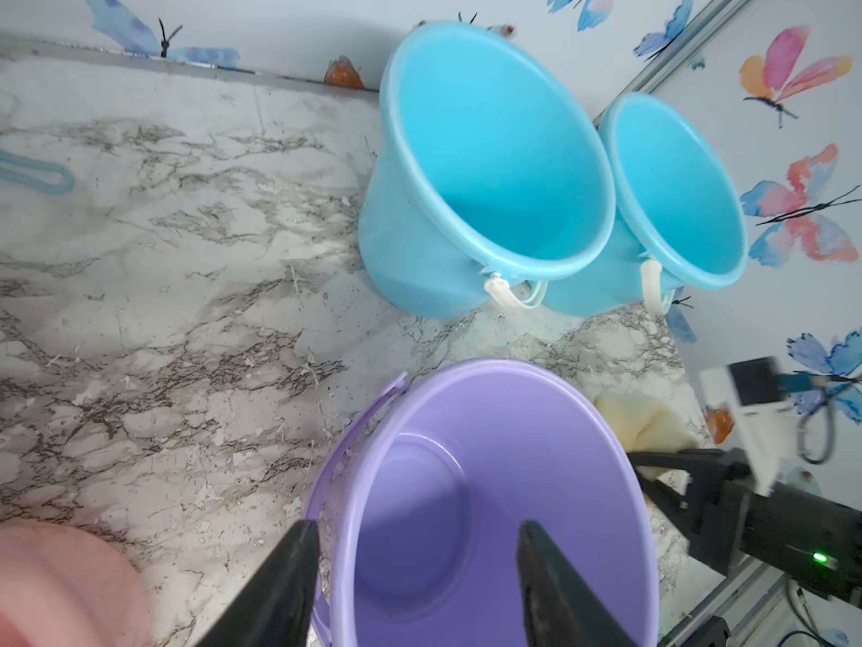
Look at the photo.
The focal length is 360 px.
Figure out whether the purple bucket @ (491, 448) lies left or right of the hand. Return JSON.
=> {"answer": "right"}
